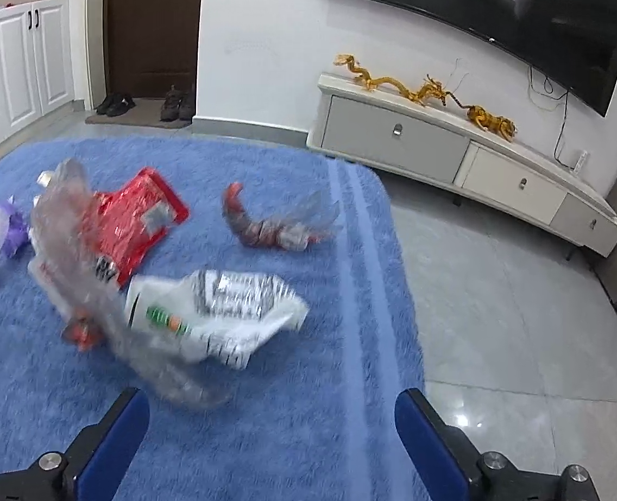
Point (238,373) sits 19.0 cm from the camera.
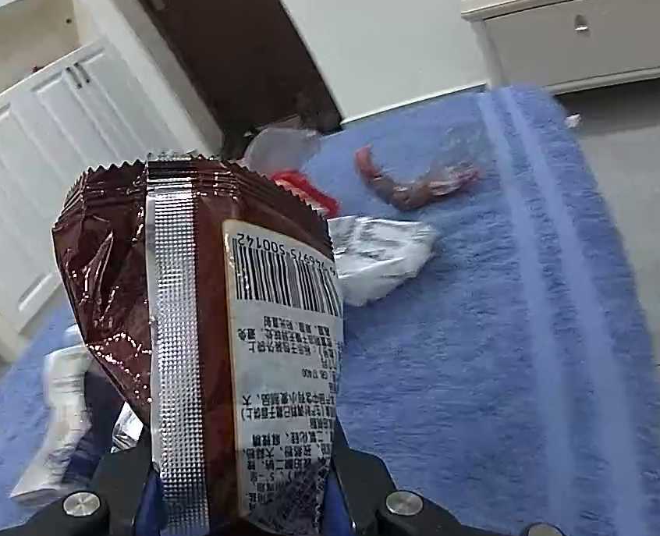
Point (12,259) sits 160.7 cm from the camera.
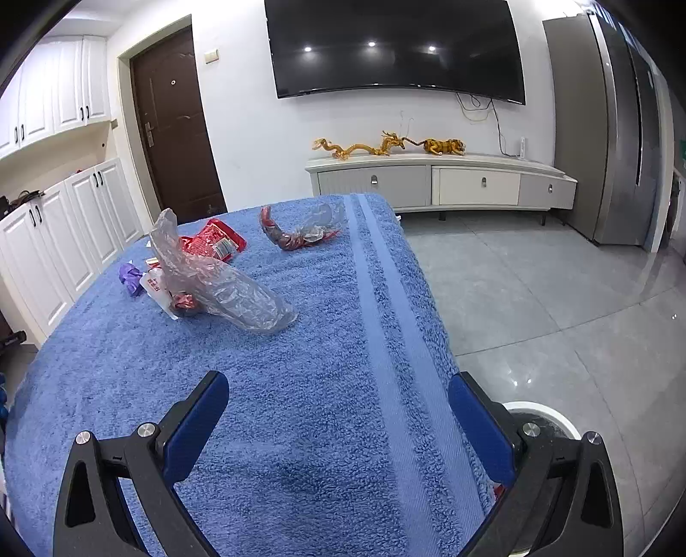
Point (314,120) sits 123.1 cm from the camera.
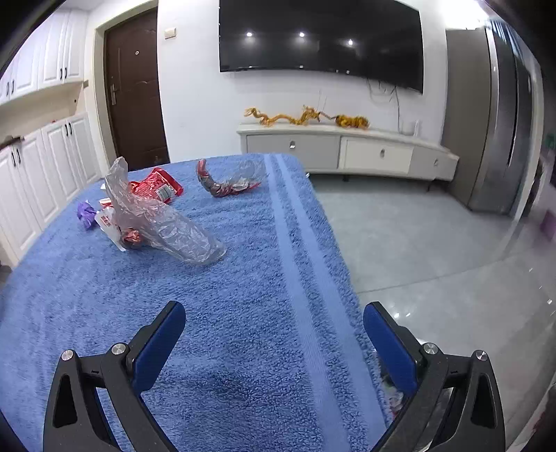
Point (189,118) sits 126.6 cm from the camera.
